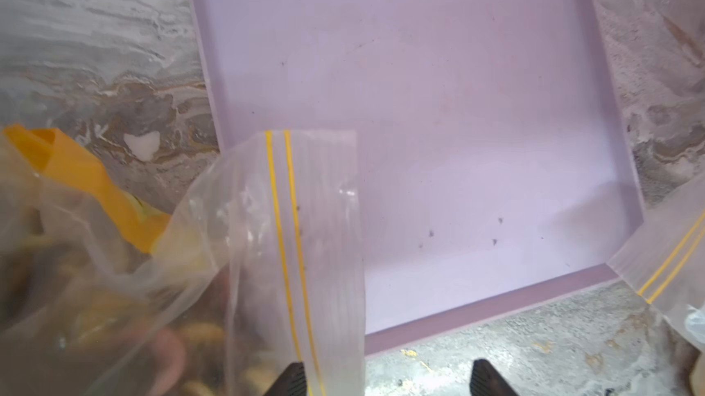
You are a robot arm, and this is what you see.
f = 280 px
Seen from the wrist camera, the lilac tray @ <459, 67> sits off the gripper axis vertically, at 3.5 inches up.
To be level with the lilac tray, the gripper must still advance 6.2 inches.
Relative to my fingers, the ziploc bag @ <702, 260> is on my right.
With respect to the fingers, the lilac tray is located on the right.
